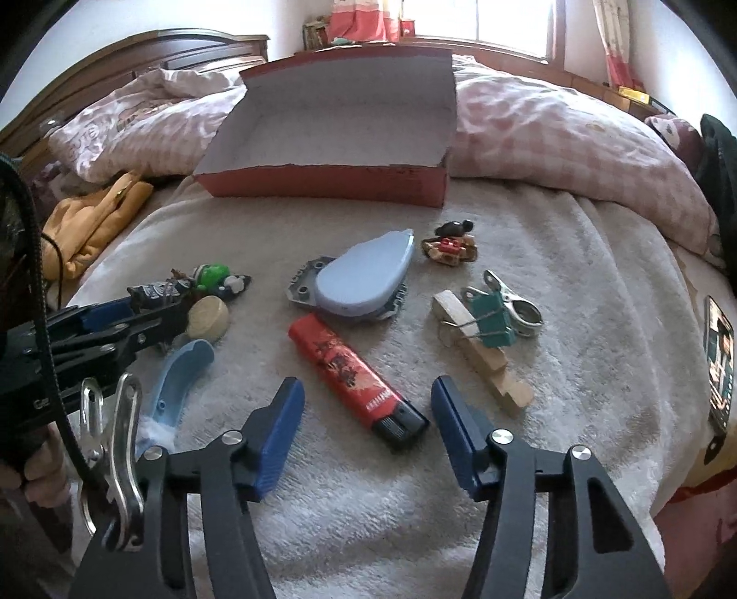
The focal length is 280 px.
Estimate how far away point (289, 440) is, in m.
0.09
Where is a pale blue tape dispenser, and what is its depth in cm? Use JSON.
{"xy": [359, 281], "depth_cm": 14.5}
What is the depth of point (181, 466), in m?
0.06
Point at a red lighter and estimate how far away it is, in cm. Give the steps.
Position in the image: (354, 373)
Opposite edges: (339, 398), (369, 366)
Size in pixels = sqrt((369 - 339)^2 + (398 - 366)^2) = 44 px
Actual size ≈ 2.0 cm
Distance from the camera = focal length * actual size / size in pixels = 280 * 2.0 / 44 = 12.7 cm
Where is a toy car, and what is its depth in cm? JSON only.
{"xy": [452, 243], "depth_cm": 17.6}
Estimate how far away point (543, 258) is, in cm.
18.4
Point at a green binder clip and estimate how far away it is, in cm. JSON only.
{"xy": [490, 317], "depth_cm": 12.2}
